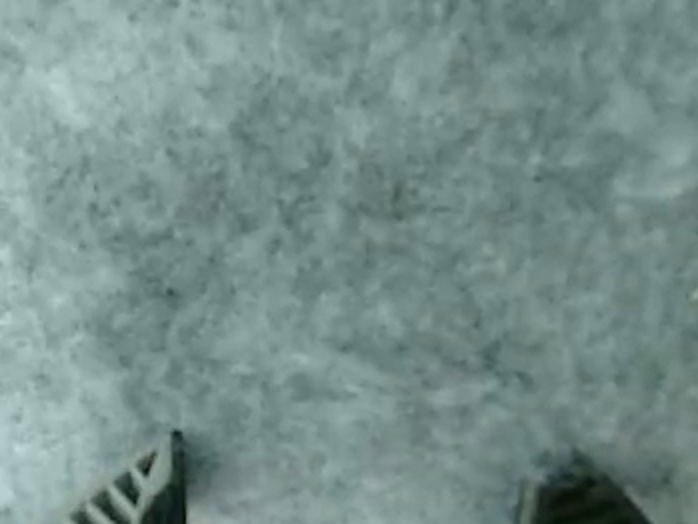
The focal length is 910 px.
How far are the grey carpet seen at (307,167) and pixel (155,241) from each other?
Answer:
2.0cm
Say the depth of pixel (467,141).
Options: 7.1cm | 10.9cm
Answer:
10.9cm
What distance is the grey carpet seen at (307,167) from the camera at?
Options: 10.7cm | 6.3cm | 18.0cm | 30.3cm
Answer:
10.7cm
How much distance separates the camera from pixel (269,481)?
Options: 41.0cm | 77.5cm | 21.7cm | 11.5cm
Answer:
11.5cm
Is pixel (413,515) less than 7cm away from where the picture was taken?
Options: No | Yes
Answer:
No
